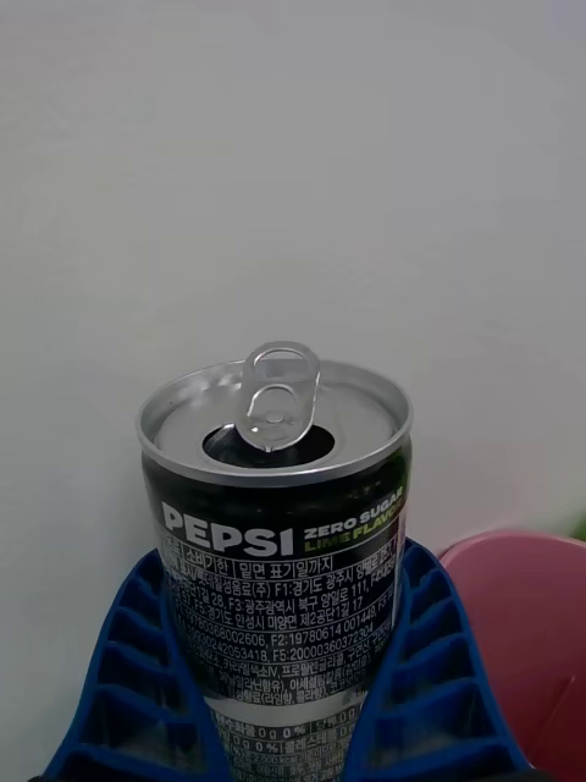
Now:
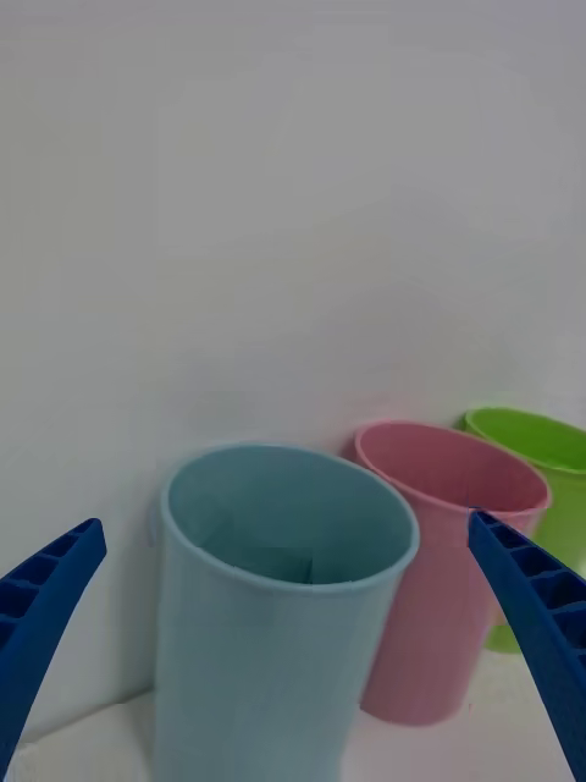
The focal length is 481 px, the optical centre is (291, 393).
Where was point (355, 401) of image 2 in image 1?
[431, 522]
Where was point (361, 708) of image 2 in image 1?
out of view
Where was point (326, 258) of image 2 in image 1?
[376, 316]
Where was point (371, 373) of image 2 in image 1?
[460, 479]
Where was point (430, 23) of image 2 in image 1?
out of view
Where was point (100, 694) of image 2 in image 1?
out of view
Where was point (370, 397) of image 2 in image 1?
[457, 512]
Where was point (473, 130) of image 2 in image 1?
out of view
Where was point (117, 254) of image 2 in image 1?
out of view
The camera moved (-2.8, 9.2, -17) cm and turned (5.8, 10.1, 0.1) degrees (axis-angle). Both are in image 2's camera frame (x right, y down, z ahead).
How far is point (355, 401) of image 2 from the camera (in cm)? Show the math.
In image 1: (431, 522)
Lens distortion: small
Without the rotation = (431, 522) rotated by (-5.8, -10.1, -0.1) degrees = (346, 570)
Parallax in y = 570 - 401 = 169 px
Pixels from centre = 570 - 393 = 177 px
Depth = (focal length * move down - pixels from centre * move ahead) / parallax = (481 * 9.2 - 177 * (-17)) / 169 = (4425.2 - (-3009)) / 169 = 7434.2 / 169 = 44.0 cm
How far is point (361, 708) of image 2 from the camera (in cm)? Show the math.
In image 1: out of view, so can't triangulate
Estimated depth ≈ 42.1 cm
